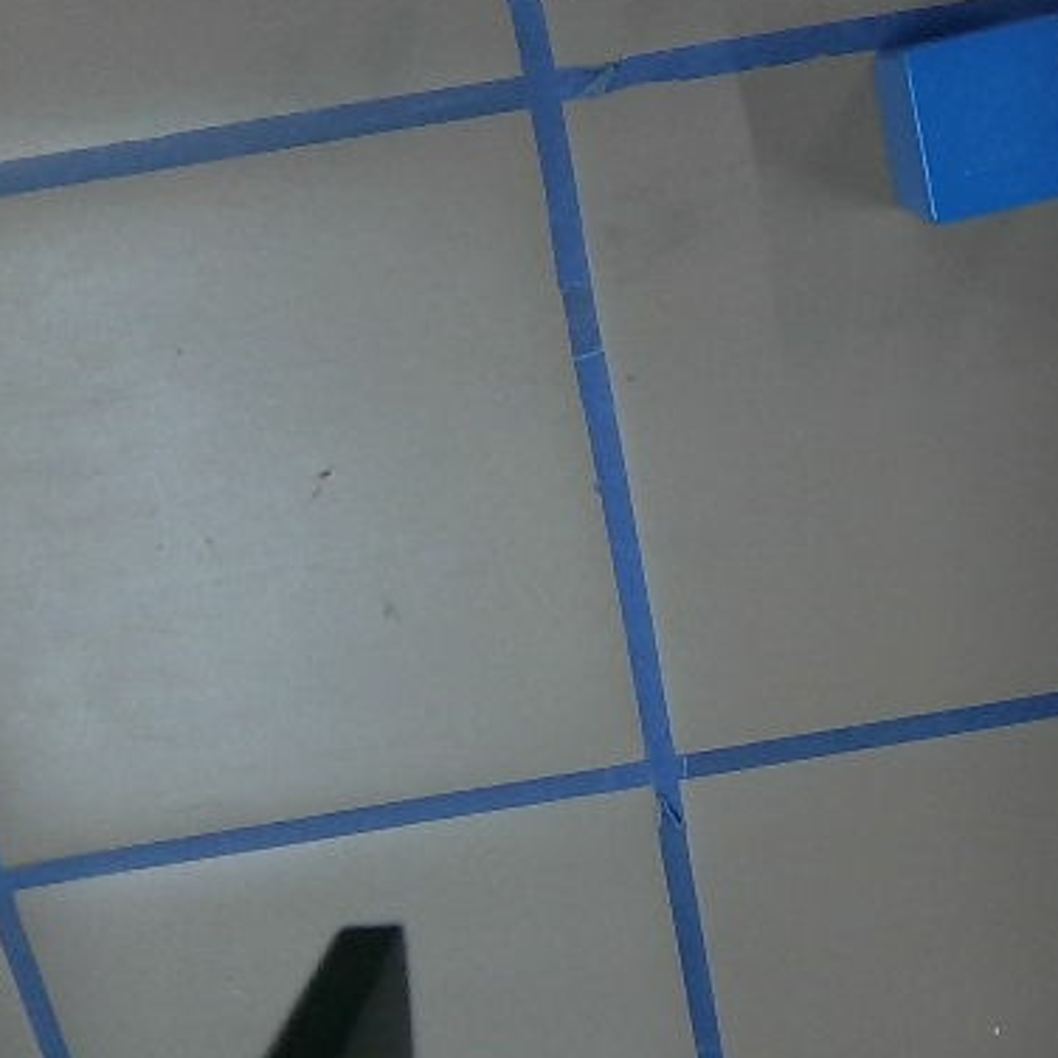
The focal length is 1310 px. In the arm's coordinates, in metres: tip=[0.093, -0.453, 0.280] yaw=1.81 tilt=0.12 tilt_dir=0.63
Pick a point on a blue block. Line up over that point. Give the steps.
Blue block: at (986, 111)
Going straight down, the gripper lands at: (696, 455)
Gap right in the picture: about 0.081 m
Gap up in the picture: about 0.108 m
Picture right, in the arm's axes = (cos(yaw), sin(yaw)) = (cos(1.81), sin(1.81)) = (-0.237, 0.972)
Picture up, in the arm's axes = (-sin(yaw), cos(yaw)) = (-0.972, -0.237)
Move = gap right * picture right + gap up * picture up = 0.081 * (-0.237, 0.972) + 0.108 * (-0.972, -0.237) = (-0.124, 0.053) m
New position = tip + move = (0.093, -0.453) + (-0.124, 0.053) = (-0.031, -0.400) m
Distance to move = sqrt((-0.124)^2 + 0.053^2) = 0.135 m
Lined up before the move (within 0.02 m)? 0.135 >= 0.02, so no
